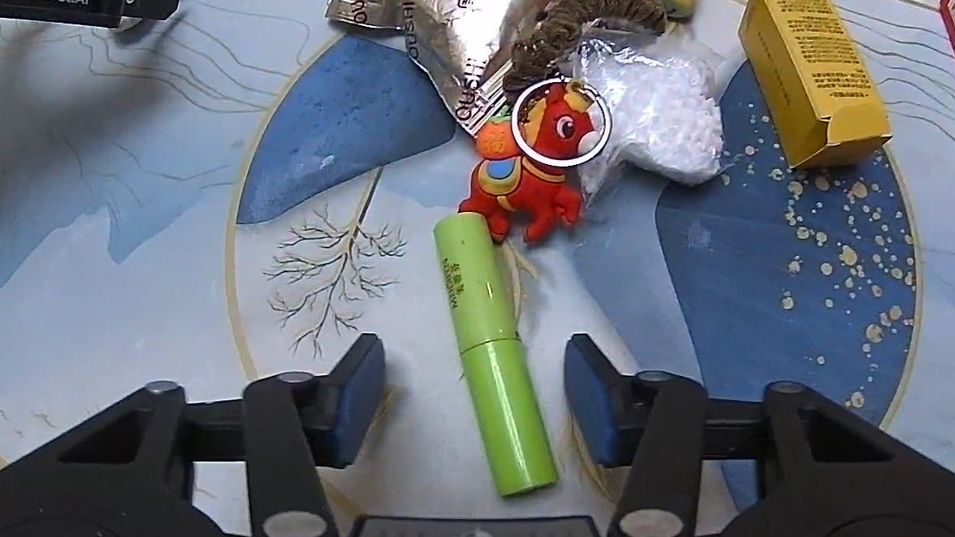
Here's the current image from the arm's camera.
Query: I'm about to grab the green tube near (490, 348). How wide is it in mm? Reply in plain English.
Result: 17mm
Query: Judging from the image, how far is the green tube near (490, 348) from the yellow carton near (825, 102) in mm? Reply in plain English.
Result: It comes to 133mm.
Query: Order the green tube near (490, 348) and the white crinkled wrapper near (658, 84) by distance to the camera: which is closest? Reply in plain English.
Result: It's the green tube.
